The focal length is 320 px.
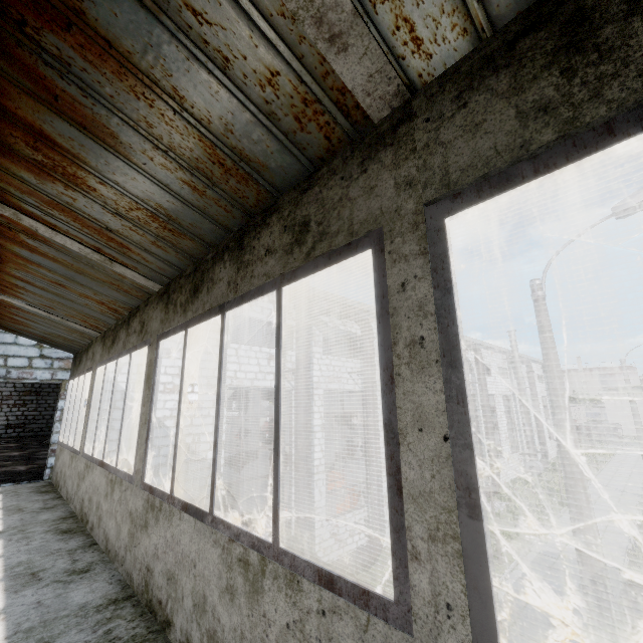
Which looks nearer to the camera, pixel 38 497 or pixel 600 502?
pixel 38 497

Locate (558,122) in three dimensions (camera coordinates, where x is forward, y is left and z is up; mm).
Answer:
(1005, -740, 623)

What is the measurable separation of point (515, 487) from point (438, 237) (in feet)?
98.0

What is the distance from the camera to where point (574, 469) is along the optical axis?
6.36 m

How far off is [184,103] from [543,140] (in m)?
1.70

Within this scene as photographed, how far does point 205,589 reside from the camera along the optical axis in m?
2.01

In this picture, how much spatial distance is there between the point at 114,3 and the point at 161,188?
3.44 feet

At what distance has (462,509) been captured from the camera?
1.03 m

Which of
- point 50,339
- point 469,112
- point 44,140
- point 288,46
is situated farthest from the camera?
point 50,339

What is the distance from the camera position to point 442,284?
1.20m

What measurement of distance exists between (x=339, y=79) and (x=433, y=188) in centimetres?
70

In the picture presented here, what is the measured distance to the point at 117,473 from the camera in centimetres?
377

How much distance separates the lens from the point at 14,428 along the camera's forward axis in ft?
65.7

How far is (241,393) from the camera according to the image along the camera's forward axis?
30281 millimetres

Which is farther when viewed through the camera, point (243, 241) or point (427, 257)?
point (243, 241)

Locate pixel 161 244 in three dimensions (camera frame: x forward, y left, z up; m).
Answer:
(2.95, 1.47, 0.71)

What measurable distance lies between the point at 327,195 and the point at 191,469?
396 inches

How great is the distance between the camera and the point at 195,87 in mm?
1634

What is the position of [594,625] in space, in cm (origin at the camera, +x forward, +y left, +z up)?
(580, -492, -549)

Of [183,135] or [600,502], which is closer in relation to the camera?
[183,135]

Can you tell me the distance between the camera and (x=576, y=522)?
621 cm

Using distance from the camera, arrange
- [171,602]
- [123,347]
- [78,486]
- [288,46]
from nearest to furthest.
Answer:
[288,46], [171,602], [123,347], [78,486]

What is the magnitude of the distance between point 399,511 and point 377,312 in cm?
77
